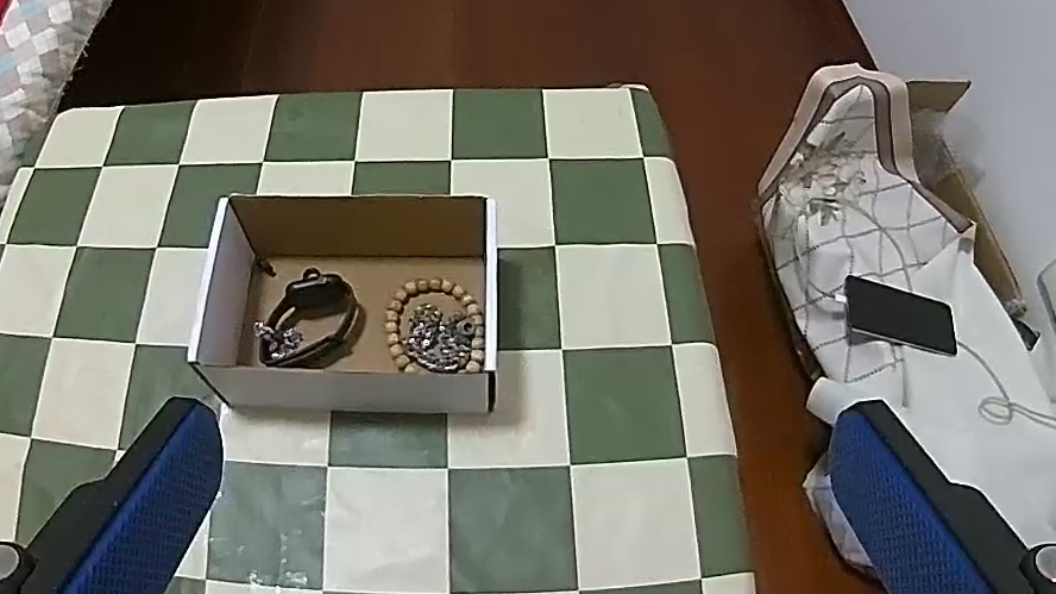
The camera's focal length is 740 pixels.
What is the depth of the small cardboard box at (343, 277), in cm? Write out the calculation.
Actual size ~ 13.9 cm
Edge pixels: (342, 408), (345, 196)
Size in the image = sqrt((345 - 342)**2 + (408 - 196)**2) = 212 px
Distance from the camera = focal length * actual size / size in the image = 740 * 13.9 / 212 = 48.5 cm
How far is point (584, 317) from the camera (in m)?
0.50
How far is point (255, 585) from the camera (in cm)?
38.3
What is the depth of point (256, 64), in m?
1.26
